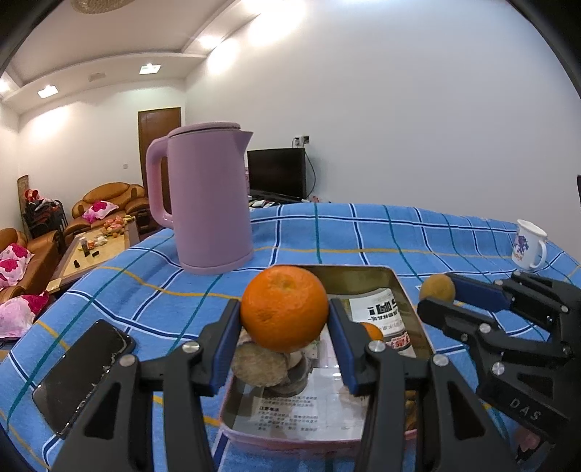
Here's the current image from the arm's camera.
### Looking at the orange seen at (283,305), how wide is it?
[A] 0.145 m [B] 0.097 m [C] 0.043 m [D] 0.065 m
C

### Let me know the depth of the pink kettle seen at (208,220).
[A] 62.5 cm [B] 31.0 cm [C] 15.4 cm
B

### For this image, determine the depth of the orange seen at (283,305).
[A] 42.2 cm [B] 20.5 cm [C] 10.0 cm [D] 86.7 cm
C

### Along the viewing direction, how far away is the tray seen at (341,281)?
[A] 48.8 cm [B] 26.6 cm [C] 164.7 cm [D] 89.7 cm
B

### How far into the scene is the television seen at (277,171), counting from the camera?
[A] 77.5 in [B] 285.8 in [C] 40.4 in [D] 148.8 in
A

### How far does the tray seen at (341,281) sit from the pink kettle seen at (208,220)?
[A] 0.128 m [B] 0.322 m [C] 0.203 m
C

